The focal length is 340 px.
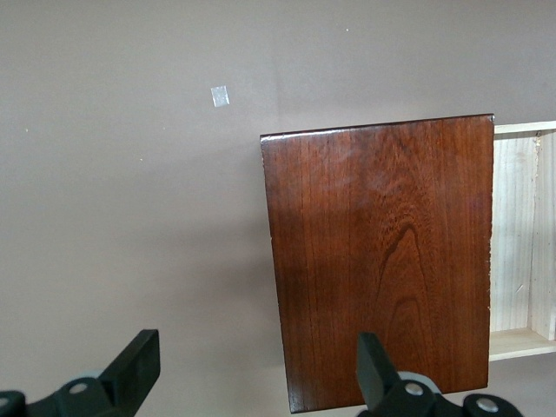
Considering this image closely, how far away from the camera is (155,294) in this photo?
0.597 metres

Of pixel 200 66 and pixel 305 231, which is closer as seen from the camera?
pixel 305 231

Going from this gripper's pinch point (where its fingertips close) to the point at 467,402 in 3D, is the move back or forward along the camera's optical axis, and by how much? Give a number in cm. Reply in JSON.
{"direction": "back", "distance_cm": 6.8}

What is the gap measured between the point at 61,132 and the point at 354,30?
0.498 m

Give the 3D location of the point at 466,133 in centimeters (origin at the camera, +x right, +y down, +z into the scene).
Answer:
(20.2, -8.6, 36.4)

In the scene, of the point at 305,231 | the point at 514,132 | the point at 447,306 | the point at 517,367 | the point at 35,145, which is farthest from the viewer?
the point at 517,367

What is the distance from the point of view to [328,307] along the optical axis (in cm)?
39.3

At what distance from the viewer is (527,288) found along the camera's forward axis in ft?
1.659

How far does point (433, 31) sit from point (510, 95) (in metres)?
0.173

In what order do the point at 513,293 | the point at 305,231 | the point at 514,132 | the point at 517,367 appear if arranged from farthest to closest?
the point at 517,367, the point at 513,293, the point at 514,132, the point at 305,231

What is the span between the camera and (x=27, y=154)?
54.1cm

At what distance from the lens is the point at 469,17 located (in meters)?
0.540

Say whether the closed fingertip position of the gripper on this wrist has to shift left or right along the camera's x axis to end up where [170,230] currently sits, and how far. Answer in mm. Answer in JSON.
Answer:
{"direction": "left", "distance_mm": 178}

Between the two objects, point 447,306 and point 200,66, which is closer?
point 447,306

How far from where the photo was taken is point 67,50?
51.6 centimetres

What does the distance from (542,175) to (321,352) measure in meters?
0.393

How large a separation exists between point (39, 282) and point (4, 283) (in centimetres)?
5.8

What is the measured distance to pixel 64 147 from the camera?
543 mm

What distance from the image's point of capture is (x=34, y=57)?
516mm

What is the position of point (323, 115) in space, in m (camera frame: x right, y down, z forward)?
(0.071, -0.160, 0.556)

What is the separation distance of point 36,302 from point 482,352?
70.3 cm

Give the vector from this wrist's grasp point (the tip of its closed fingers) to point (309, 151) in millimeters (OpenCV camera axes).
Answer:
(41, -127, 193)

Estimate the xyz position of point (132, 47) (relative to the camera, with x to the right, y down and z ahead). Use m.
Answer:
(-0.231, -0.257, 0.521)

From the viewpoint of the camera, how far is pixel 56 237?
56.9cm

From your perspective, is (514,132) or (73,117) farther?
(73,117)

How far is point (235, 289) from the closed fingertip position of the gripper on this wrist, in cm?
45.1

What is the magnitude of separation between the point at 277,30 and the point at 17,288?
62.0 centimetres
